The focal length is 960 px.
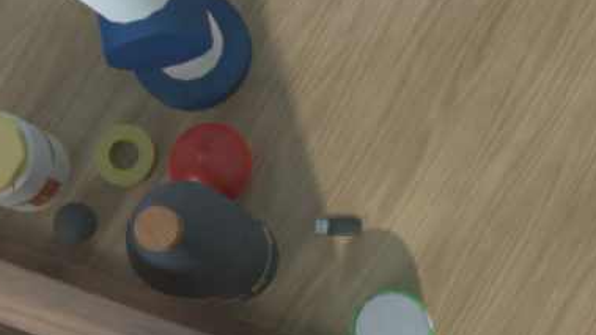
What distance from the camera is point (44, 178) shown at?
3.000 ft

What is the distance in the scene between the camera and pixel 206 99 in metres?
0.943

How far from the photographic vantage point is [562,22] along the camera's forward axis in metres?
0.950

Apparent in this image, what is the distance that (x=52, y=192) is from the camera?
37.36 inches

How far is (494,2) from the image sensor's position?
960 millimetres

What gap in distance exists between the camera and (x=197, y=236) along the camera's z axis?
67.5 centimetres

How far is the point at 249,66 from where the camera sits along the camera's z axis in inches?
38.08

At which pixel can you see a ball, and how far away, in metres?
[74, 224], 0.928 metres

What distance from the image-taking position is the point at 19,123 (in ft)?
2.900

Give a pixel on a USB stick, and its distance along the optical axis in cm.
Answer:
[340,227], 93.2 cm

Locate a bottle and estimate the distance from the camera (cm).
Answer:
[200,244], 67.9 cm

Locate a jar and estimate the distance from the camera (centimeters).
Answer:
[392,331], 81.2 centimeters
